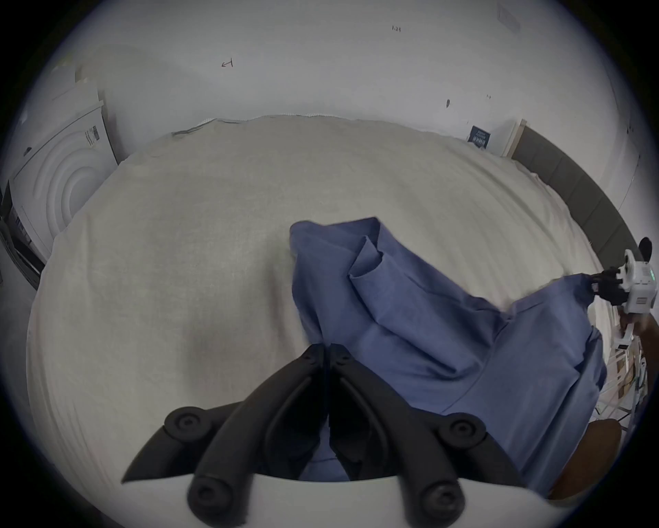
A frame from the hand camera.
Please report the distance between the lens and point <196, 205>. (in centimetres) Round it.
21 centimetres

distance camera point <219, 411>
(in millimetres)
50 millimetres

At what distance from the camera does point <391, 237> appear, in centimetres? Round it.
19 centimetres

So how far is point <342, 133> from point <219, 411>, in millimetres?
547 millimetres

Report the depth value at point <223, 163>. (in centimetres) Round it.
29 centimetres

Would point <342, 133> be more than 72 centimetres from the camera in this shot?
Nope

